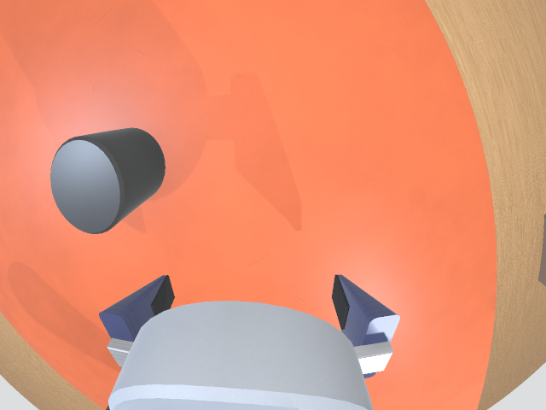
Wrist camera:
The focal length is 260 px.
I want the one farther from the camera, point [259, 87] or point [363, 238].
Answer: Of point [259, 87] and point [363, 238], the one sitting further away is point [363, 238].
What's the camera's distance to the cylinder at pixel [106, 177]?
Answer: The depth at the cylinder at pixel [106, 177] is 0.084 metres.
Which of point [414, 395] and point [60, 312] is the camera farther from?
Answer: As for point [414, 395] and point [60, 312], the farther away is point [414, 395].
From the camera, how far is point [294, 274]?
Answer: In camera coordinates, point [294, 274] has a depth of 0.155 metres.
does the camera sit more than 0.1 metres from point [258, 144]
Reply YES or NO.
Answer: YES
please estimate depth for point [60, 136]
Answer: Point [60, 136] sits 0.121 metres from the camera.
